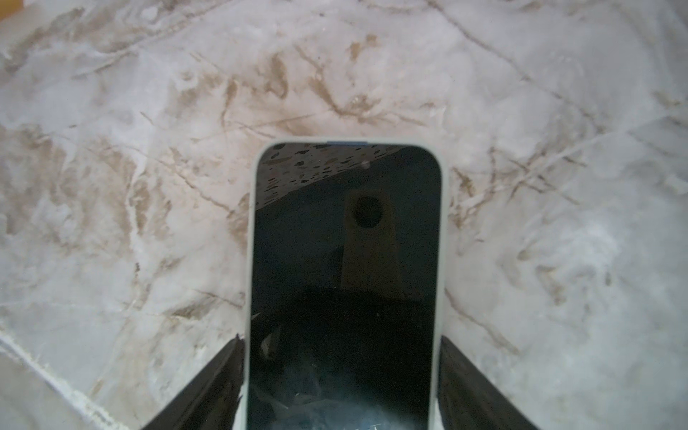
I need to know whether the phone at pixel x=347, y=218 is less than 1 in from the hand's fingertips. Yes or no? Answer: no
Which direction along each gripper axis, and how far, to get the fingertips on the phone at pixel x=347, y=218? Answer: right: 0.2 in, up: 1.7 in, forward: 0.8 in
